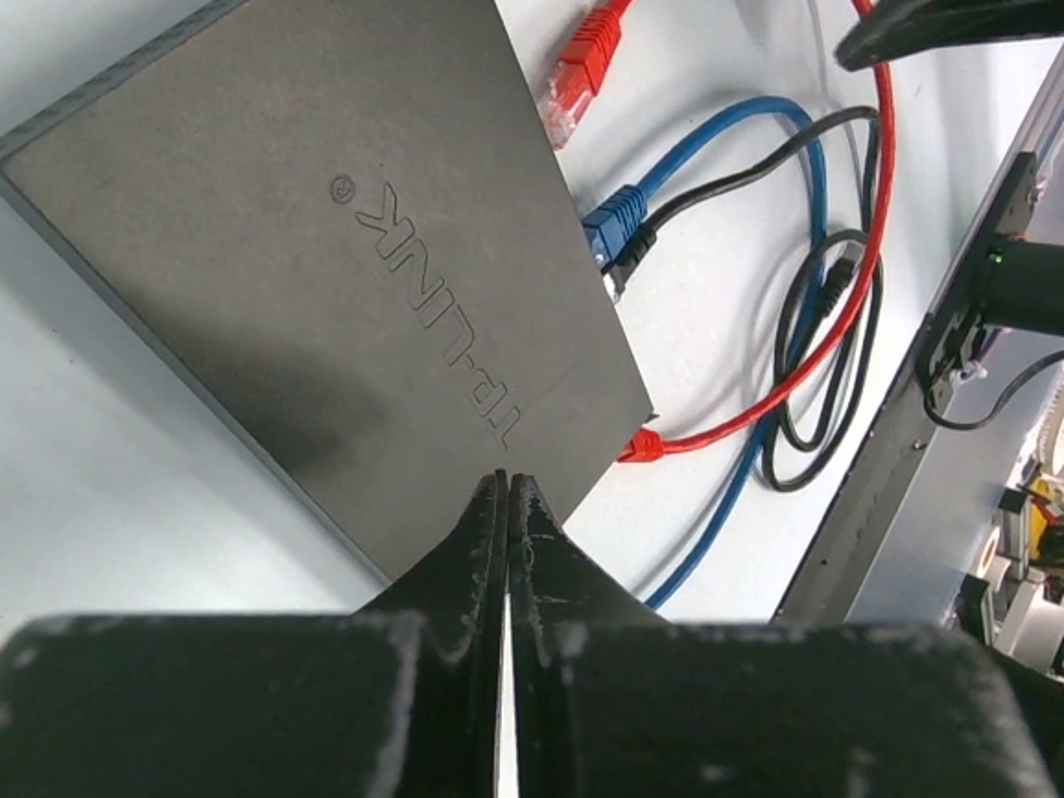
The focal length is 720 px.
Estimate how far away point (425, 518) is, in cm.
17.3
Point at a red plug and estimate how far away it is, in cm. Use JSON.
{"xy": [576, 80], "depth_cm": 19.6}
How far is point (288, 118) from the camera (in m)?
0.126
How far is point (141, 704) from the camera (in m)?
0.032
